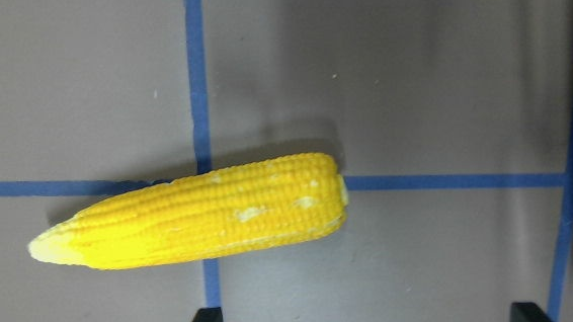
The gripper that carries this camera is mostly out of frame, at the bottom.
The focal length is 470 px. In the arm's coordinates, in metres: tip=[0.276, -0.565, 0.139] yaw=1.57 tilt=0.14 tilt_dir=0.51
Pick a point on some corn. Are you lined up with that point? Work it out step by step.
Corn: pixel (289, 199)
Where the gripper would land: (337, 207)
Error right in the picture ~ -0.027 m
Error up in the picture ~ 0.007 m
Picture right, in the arm's axes = (cos(yaw), sin(yaw)) = (cos(1.57), sin(1.57)) = (0.001, 1.000)
Picture up, in the arm's axes = (-sin(yaw), cos(yaw)) = (-1.000, 0.001)
Move = error right * picture right + error up * picture up = -0.027 * (0.001, 1.000) + 0.007 * (-1.000, 0.001) = (-0.007, -0.027) m
New position = tip + move = (0.276, -0.565) + (-0.007, -0.027) = (0.269, -0.592) m
Length of the move = sqrt((-0.007)**2 + (-0.027)**2) = 0.028 m
Lined up (within 0.02 m)? 0.028 >= 0.02, so no
